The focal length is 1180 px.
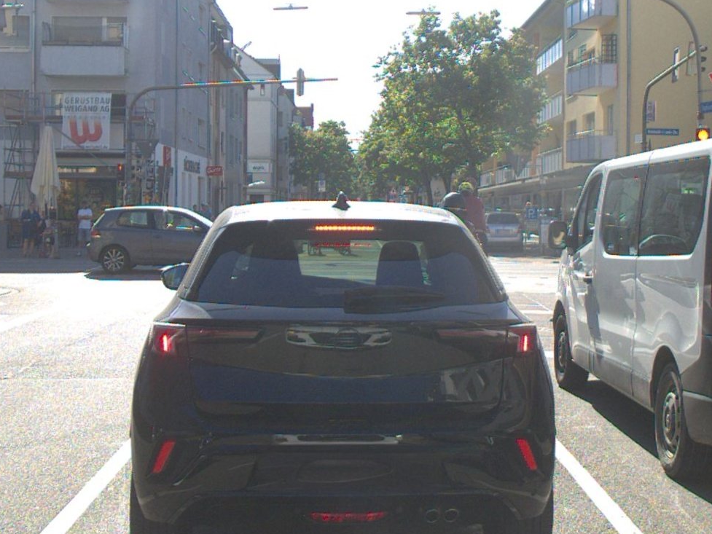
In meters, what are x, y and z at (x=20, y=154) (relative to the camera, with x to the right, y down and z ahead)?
(-13.28, -4.27, 46.56)

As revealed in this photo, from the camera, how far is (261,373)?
4.59 meters

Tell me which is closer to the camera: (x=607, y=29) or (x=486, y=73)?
(x=607, y=29)

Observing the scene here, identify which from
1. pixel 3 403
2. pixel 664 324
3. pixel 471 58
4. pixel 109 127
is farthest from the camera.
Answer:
pixel 471 58

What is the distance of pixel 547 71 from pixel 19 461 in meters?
61.8

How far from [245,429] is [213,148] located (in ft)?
206

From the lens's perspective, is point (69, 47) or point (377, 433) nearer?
point (377, 433)

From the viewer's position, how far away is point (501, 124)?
53.5 metres

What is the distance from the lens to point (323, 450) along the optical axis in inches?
176

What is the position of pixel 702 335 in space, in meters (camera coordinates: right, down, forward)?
(1.94, 0.36, 6.59)

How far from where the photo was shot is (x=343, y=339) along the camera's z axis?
452cm

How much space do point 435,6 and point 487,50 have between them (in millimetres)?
4704

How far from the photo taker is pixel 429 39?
55.5 metres

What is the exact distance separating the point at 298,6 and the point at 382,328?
4312 cm

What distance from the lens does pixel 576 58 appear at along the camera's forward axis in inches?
2211

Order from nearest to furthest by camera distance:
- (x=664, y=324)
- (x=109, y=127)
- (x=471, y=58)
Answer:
1. (x=664, y=324)
2. (x=109, y=127)
3. (x=471, y=58)

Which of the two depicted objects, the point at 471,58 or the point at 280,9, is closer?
the point at 280,9

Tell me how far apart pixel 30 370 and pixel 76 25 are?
37.6 meters

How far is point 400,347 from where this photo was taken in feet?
14.9

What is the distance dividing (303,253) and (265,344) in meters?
0.38

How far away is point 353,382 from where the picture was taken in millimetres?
4603

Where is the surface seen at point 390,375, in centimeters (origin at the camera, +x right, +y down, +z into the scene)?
(13, 40, 455)

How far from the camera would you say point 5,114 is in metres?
46.9
